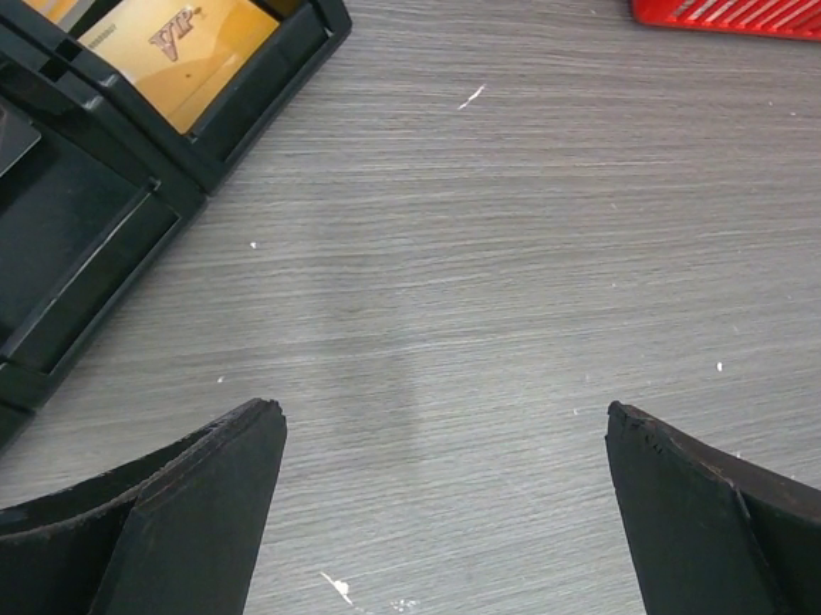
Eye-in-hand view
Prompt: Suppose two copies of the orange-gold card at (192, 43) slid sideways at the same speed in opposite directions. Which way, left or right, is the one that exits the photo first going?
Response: left

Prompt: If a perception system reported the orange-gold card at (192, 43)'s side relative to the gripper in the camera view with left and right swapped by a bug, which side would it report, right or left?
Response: right

